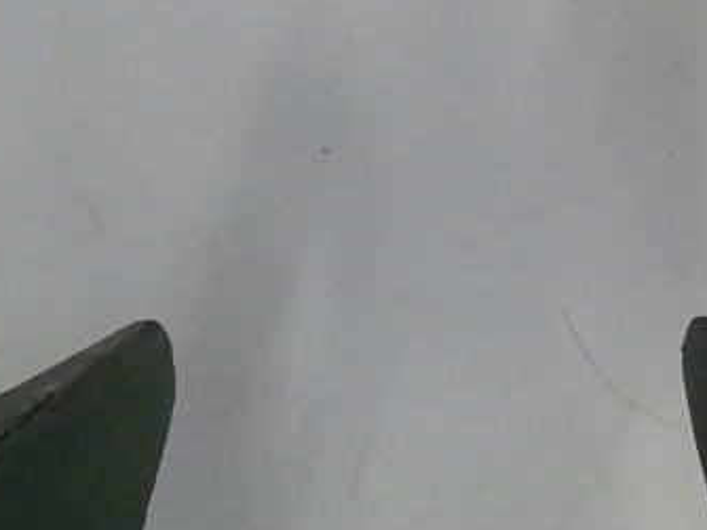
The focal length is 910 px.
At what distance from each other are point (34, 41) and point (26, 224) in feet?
0.259

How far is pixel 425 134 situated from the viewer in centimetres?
30.5

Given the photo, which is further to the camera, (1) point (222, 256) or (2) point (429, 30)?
(2) point (429, 30)

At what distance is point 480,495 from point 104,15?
0.217 m

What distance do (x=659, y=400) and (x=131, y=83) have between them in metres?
0.203

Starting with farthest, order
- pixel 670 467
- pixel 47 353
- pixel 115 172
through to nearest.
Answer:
pixel 115 172, pixel 47 353, pixel 670 467

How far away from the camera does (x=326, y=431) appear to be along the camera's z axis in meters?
0.252

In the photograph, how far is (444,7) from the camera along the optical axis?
1.100 feet

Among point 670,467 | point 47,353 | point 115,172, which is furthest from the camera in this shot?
point 115,172

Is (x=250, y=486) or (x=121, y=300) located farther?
(x=121, y=300)

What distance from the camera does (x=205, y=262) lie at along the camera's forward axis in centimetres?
28.1

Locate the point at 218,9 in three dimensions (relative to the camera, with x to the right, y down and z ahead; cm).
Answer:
(-4.9, -9.4, 33.6)

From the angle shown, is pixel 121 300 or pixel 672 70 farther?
pixel 672 70

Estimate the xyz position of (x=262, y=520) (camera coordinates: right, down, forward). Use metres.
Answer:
(-0.023, 0.066, 0.241)

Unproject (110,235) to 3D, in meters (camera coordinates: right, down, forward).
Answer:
(-0.074, -0.009, 0.287)

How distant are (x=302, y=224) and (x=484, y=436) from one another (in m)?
0.087

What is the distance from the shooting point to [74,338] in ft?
0.882

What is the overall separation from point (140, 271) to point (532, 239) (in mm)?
121

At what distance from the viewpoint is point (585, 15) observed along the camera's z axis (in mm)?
333

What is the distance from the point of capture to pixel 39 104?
0.315m

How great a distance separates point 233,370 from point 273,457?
1.12 inches

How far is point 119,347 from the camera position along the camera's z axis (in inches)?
5.20

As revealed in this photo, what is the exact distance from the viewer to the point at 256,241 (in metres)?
0.284
